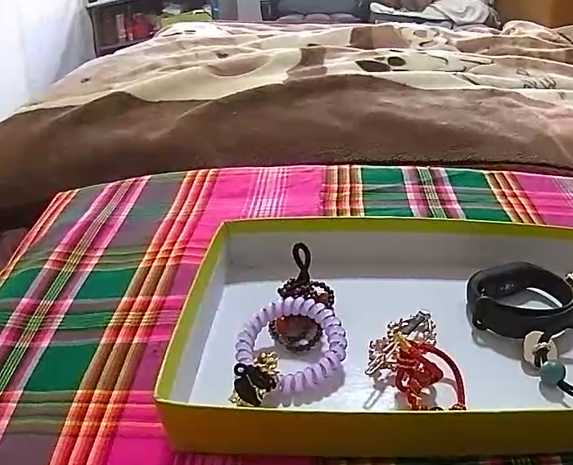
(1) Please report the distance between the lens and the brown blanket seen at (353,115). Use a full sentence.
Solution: Seen from the camera, the brown blanket seen at (353,115) lies at a depth of 31.1 inches.
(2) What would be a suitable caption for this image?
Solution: Box of accessories on plaid cloth
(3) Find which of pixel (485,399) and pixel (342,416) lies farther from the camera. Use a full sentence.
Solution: Of pixel (485,399) and pixel (342,416), the more distant from the viewpoint is pixel (485,399).
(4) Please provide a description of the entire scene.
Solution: A shallow yellow-green box with a white interior rests on a brightly coloured plaid cloth and holds several small accessories, including a lilac coiled hair tie, a red cord item and a black wristband. Behind it lies a brown and cream patterned blanket spread over what appears to be a bed. Various household items are partly visible in the background.
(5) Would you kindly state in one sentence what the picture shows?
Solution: The picture shows an open box of bracelets and other small accessories placed on a plaid cloth in front of a brown and cream blanket.
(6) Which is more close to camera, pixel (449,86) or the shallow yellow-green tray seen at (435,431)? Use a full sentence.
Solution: Between pixel (449,86) and the shallow yellow-green tray seen at (435,431), the lens is nearest to the shallow yellow-green tray seen at (435,431).
